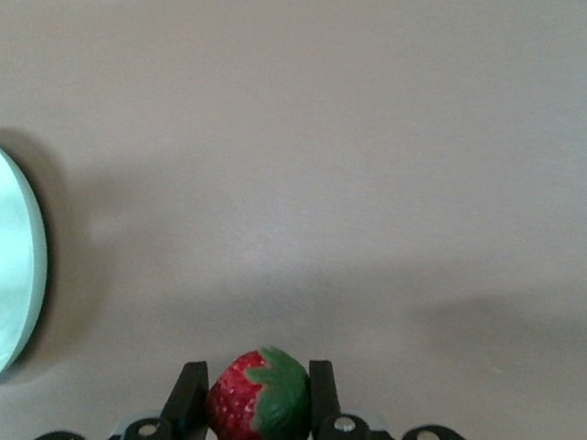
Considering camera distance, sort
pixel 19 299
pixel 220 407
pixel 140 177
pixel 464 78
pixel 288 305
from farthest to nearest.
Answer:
1. pixel 19 299
2. pixel 140 177
3. pixel 288 305
4. pixel 464 78
5. pixel 220 407

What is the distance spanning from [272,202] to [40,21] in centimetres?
23.9

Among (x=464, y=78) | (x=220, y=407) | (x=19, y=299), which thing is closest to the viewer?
(x=220, y=407)

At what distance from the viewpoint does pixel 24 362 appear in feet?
1.16

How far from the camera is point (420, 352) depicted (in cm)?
23.7

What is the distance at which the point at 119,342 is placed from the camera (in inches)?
12.40

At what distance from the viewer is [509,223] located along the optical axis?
0.730 feet

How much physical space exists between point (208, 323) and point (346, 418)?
0.18 m

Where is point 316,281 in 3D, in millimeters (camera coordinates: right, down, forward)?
(13, 33, 260)

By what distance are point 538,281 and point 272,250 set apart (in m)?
0.14

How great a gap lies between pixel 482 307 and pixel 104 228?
9.48 inches

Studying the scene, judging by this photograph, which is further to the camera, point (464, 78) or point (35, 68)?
point (35, 68)

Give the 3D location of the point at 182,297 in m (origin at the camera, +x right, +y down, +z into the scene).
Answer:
(-0.069, 0.048, 0.295)

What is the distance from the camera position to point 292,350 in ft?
0.87

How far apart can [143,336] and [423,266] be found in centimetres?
18.2

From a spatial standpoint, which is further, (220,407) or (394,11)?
(394,11)

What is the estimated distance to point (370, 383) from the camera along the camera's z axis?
0.809 feet

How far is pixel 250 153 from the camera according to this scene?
0.28 metres

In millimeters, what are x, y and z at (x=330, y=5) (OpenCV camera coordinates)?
(20, -118, 261)

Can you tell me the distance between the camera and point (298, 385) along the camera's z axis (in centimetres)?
14.2

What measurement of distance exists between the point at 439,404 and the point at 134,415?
175 millimetres

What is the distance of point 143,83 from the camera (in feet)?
1.02
